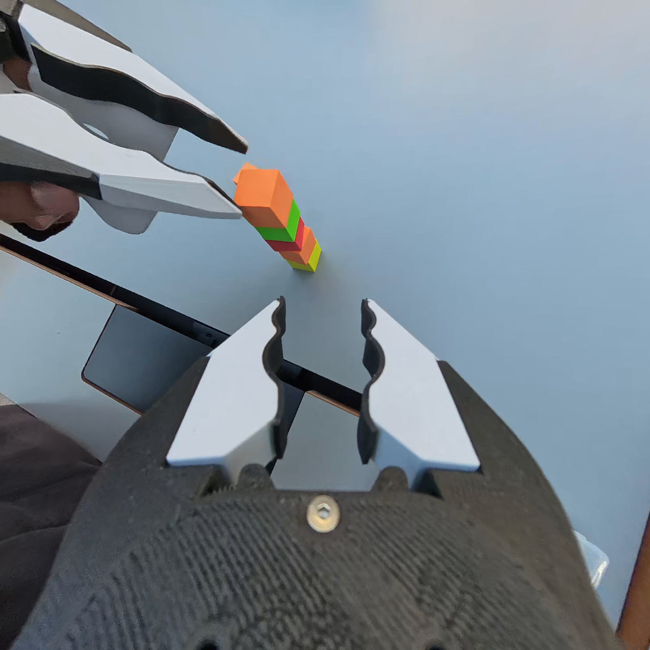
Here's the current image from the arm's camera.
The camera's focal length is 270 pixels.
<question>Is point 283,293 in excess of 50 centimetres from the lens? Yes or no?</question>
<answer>No</answer>
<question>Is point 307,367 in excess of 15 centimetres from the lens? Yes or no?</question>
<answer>Yes</answer>
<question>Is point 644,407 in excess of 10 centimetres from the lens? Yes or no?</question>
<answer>Yes</answer>
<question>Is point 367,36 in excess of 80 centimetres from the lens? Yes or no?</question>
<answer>No</answer>
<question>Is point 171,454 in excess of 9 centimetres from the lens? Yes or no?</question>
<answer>No</answer>
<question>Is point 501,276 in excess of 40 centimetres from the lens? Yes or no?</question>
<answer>No</answer>
